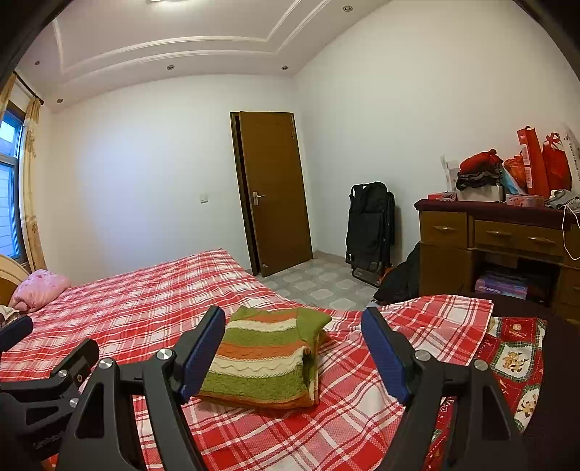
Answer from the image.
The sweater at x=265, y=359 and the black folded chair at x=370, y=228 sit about 1.7 m from each other.
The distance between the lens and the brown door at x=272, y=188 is 2.6 m.
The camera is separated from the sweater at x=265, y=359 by 0.4 m.
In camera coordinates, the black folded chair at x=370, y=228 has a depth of 1.9 m.
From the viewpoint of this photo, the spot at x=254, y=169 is 2.5 m away.
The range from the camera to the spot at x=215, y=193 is 2.4 m.
